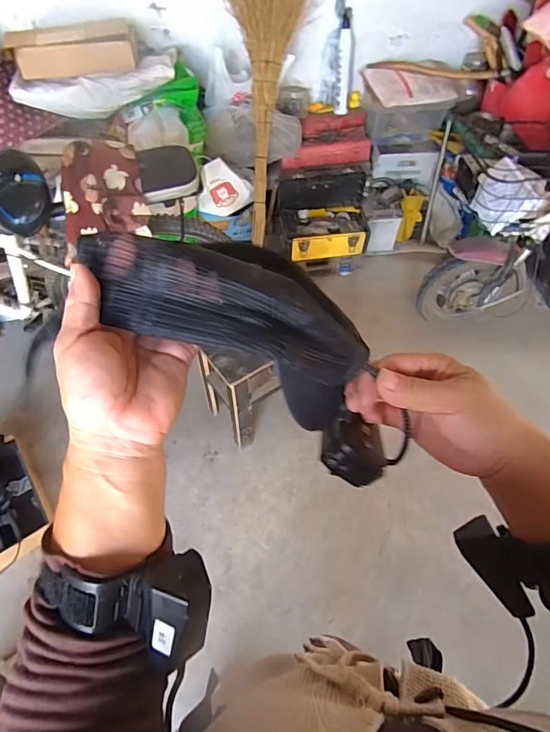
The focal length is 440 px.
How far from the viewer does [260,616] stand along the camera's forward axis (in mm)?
1136

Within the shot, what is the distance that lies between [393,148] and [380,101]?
0.23 metres

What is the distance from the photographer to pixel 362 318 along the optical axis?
76.76 inches

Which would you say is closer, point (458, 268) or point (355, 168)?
point (458, 268)

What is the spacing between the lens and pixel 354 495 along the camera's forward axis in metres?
1.40

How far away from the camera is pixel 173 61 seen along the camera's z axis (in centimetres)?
144.7

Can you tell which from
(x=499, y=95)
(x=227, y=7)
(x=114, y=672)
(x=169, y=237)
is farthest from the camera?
(x=499, y=95)

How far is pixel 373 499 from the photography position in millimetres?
1382

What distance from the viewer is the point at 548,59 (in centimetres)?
156.6

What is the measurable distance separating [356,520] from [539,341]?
41.60 inches

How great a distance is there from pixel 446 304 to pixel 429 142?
0.73m

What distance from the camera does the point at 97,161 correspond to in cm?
103.8

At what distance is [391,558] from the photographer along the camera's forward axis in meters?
1.30

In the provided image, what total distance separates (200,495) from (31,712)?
1.18 m

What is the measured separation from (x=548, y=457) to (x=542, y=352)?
1.72 m

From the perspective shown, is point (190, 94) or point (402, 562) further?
point (190, 94)

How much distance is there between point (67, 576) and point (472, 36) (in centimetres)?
226.9

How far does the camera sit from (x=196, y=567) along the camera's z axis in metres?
0.24

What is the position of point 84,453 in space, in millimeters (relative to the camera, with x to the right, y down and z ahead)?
(-110, 51, 254)

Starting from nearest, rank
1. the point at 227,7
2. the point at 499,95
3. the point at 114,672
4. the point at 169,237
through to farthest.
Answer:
the point at 114,672 → the point at 169,237 → the point at 227,7 → the point at 499,95

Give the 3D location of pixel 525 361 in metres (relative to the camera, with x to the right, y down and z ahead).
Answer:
(1.017, -0.018, 1.804)

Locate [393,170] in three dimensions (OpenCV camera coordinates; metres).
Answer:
(0.521, -0.859, 1.969)

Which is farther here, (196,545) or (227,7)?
(227,7)
